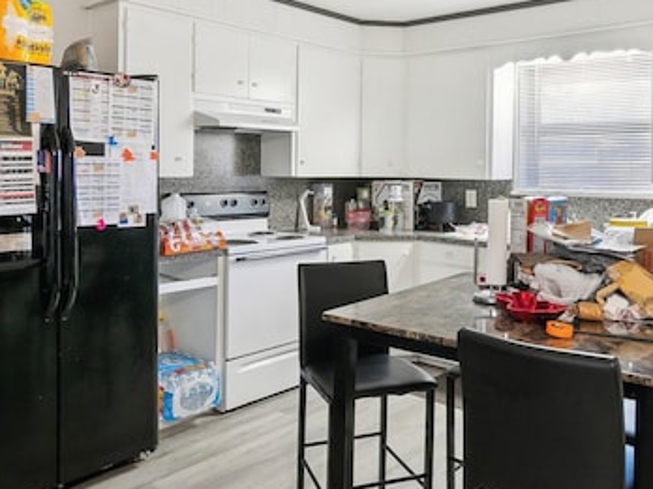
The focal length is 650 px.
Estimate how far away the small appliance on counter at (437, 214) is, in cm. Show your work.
Edges: (415, 215), (457, 215)
Real size ≈ 30.5 cm
Size in pixels = 457 − 415 = 42 px
Distance from the camera = focal length × real size / size in pixels = 650 × 30.5 / 42 = 472.0 cm
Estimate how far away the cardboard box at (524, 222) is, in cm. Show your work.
Edges: (528, 196), (528, 252)
Real size ≈ 18.4 cm
Size in pixels = 252 − 196 = 56 px
Distance from the camera = focal length × real size / size in pixels = 650 × 18.4 / 56 = 213.6 cm
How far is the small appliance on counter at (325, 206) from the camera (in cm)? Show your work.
Edges: (322, 183), (325, 229)
Real size ≈ 33.9 cm
Size in pixels = √((325 − 322)² + (229 − 183)²) = 46 px
Distance from the camera = focal length × real size / size in pixels = 650 × 33.9 / 46 = 479.0 cm
